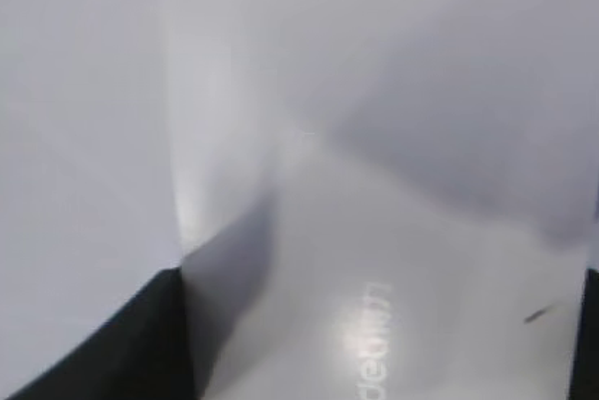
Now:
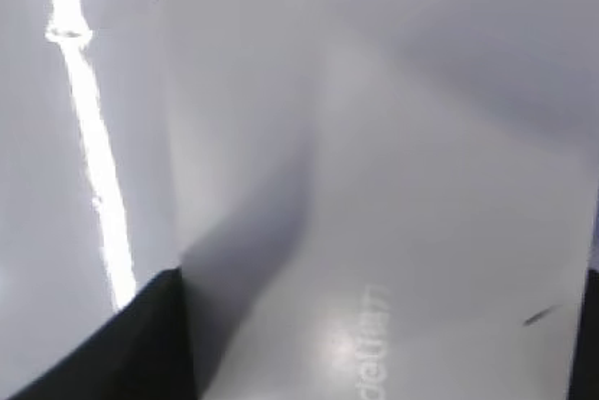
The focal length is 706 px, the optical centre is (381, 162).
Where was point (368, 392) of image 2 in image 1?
moved
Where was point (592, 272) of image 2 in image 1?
on the gripper
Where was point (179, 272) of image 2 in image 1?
on the gripper
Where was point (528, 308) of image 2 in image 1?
moved
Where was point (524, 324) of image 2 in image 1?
moved
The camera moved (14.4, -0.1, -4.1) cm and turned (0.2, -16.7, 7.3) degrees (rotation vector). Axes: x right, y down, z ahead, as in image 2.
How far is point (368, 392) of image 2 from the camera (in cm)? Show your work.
Match in image 1: it moved, so can't triangulate
Estimated depth ≈ 11.4 cm
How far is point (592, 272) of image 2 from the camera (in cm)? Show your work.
Match in image 1: it moves with the camera, so can't triangulate
Estimated depth ≈ 11.2 cm
